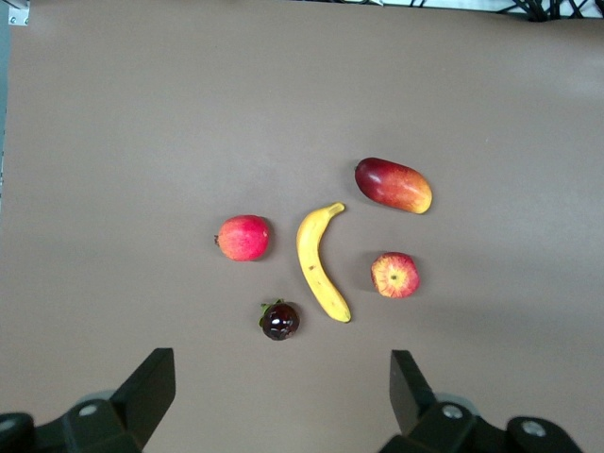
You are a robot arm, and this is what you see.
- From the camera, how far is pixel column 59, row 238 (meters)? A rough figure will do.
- Estimated at 0.67 meters.
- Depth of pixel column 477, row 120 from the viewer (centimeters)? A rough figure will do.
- I'd say 56 centimeters.
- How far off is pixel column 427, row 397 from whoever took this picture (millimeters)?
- Somewhere near 116 millimeters.
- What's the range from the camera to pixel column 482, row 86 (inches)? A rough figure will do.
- Looks like 22 inches.
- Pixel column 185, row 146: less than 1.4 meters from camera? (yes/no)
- yes
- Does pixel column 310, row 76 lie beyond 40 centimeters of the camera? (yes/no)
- yes
